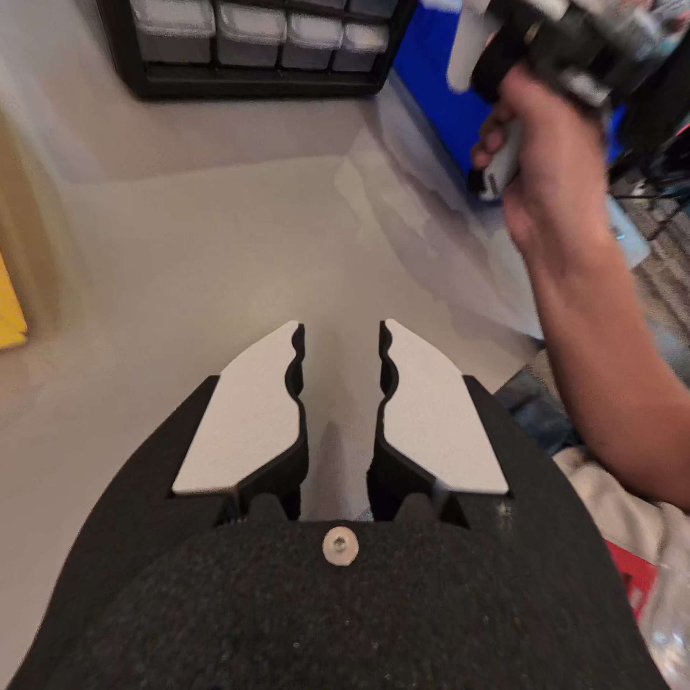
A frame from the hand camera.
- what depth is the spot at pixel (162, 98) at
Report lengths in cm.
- approximately 23.7 cm
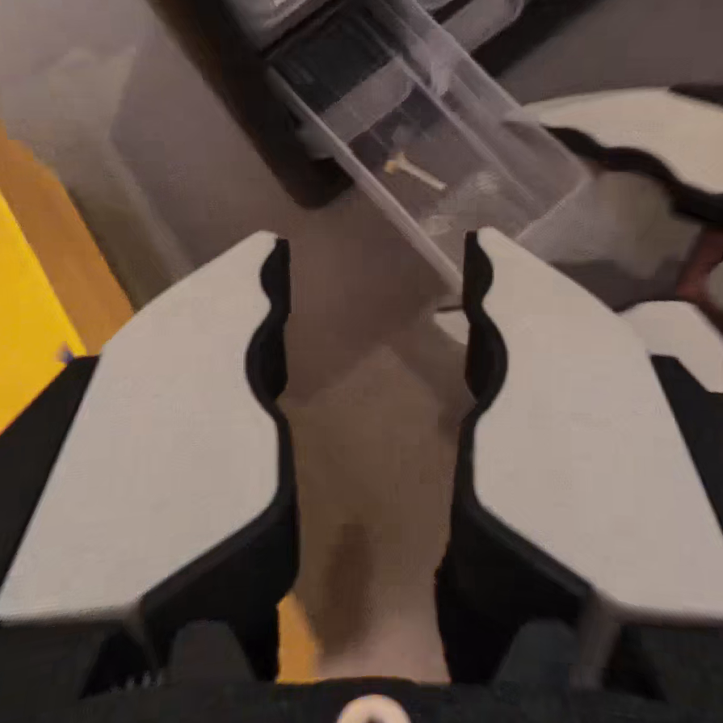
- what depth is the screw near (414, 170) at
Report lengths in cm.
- approximately 25.7 cm
